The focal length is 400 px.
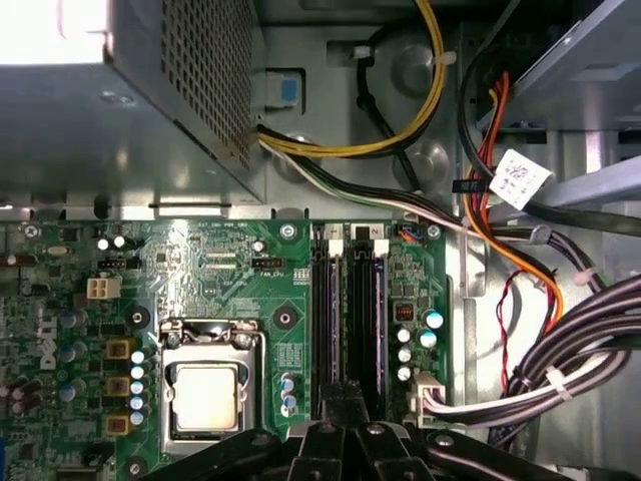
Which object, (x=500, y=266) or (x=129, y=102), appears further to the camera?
(x=500, y=266)

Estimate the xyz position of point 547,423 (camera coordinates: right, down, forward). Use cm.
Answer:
(12.0, 9.4, 20.7)

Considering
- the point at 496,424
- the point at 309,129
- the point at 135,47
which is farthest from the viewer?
the point at 309,129

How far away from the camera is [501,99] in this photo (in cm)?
16.0

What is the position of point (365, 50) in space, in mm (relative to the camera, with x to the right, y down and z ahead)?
(25, -103, 210)

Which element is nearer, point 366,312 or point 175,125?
point 175,125

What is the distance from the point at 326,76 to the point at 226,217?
3.65 inches

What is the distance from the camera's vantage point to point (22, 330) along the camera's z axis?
0.658 feet

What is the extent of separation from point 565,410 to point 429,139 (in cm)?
15.9

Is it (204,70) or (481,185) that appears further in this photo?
(481,185)

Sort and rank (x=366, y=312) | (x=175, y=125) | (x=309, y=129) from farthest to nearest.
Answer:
(x=309, y=129)
(x=366, y=312)
(x=175, y=125)

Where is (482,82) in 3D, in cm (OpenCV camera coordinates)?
(7.3, -7.2, 17.6)

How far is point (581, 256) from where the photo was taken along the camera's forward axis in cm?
15.9

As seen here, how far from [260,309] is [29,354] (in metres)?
0.121

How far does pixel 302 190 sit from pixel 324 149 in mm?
35

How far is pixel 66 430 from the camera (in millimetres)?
197

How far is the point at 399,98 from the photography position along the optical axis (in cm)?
21.1

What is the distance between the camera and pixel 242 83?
0.517 feet

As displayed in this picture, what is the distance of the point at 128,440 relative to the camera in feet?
0.643

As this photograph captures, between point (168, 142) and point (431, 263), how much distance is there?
0.140m

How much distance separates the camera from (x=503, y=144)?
0.671 ft

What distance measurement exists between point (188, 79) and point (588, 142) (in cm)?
20.4

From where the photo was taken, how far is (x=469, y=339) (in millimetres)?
201
